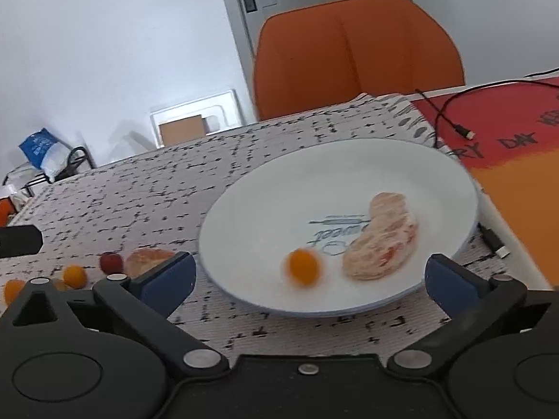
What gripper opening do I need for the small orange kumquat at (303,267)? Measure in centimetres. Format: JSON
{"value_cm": 2.6}
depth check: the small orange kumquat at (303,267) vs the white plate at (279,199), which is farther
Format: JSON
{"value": "white plate"}
